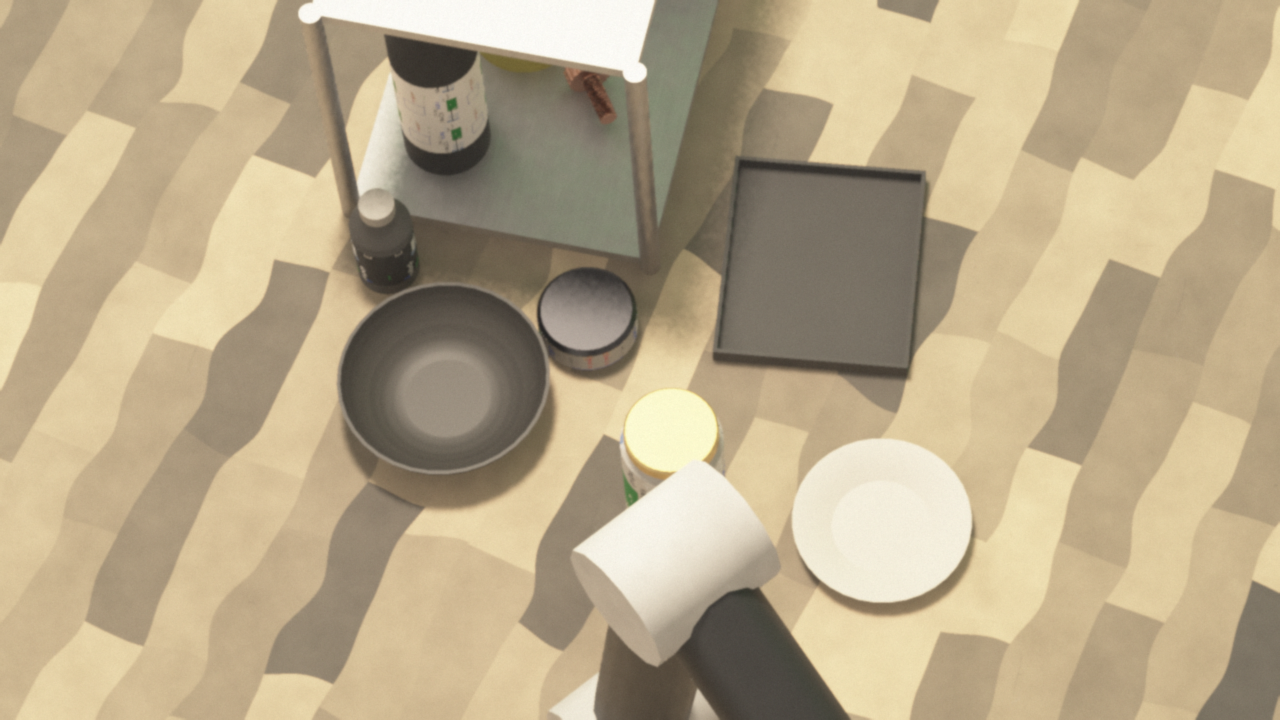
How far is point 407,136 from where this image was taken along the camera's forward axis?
3.531 meters

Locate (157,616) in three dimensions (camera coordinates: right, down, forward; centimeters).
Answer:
(-39.9, 21.2, 340.1)

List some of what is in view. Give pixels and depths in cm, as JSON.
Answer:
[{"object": "plate", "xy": [881, 520], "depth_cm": 340.9}, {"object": "bolt", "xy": [593, 91], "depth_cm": 356.4}]

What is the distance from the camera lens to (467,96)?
11.357ft

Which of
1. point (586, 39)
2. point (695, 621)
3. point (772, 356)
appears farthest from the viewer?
point (772, 356)

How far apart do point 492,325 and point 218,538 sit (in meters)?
0.293

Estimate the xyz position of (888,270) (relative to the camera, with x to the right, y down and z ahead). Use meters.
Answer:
(0.212, -0.076, 3.513)

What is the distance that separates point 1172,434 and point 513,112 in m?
0.638

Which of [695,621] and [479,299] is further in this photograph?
[479,299]

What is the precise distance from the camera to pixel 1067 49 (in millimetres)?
3606

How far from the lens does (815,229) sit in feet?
11.593

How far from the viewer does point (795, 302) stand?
3503mm

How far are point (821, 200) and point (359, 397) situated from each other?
1.429 feet

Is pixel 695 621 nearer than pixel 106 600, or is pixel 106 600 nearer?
pixel 695 621

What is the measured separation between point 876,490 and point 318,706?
1.623 feet

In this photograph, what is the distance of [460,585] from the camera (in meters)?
3.403

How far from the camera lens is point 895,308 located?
11.473ft

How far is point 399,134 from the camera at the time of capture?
11.751 ft
